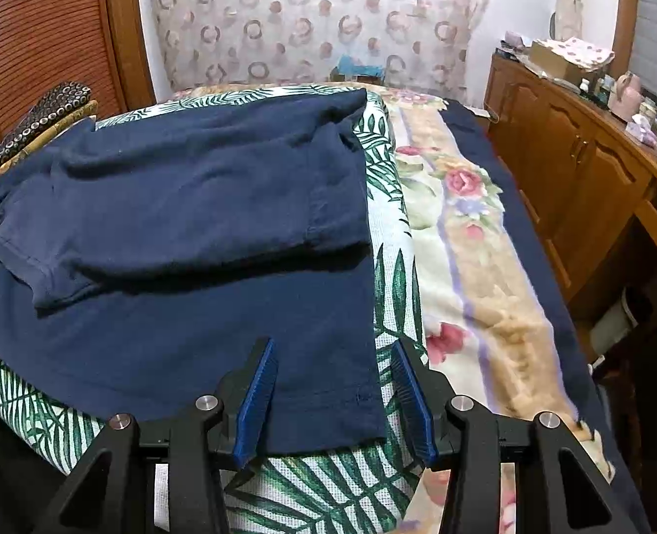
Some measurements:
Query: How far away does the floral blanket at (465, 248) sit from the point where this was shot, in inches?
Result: 22.3 inches
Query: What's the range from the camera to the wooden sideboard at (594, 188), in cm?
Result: 81.2 centimetres
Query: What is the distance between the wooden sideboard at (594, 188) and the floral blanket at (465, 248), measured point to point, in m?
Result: 0.802 metres
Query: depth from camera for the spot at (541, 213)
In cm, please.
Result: 121.1 centimetres
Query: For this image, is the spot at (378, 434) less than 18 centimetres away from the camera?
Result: yep
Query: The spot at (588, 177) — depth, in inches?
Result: 33.1 inches
